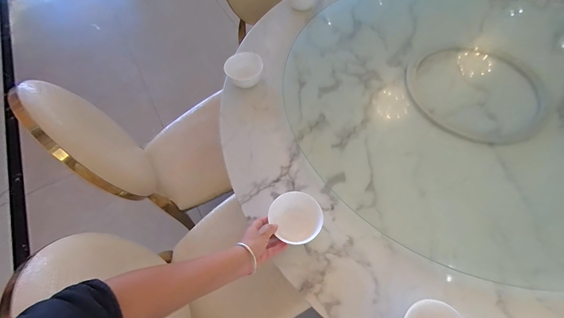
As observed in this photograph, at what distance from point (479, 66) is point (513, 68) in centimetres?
9.7

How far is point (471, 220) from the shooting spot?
1.979ft

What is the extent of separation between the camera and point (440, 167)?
2.155 ft

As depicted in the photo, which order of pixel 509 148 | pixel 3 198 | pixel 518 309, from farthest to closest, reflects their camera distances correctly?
pixel 3 198 → pixel 509 148 → pixel 518 309

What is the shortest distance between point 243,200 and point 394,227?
1.144ft

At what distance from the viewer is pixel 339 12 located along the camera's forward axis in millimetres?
962

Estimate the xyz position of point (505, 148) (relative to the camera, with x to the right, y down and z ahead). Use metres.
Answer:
(0.559, -0.025, 0.672)

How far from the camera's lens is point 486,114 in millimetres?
726

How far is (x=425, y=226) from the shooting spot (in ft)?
1.956

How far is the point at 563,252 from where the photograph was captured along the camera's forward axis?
56.3 centimetres

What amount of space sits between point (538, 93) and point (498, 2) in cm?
43.2

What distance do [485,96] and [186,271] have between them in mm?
867

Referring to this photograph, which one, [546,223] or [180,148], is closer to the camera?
[546,223]

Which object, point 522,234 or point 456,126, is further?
point 456,126

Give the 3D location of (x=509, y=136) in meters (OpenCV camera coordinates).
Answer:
(0.583, -0.058, 0.690)

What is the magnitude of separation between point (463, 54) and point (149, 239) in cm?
147.3

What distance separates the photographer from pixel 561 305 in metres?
0.514

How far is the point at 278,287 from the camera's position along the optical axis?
31.98 inches

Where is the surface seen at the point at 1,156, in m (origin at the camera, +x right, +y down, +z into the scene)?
(-1.576, -0.012, 1.512)

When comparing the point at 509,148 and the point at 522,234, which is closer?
the point at 522,234

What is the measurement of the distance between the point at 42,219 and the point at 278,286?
1.447m

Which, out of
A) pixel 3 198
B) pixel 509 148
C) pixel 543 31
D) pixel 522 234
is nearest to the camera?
pixel 522 234

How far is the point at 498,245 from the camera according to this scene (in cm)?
58.1
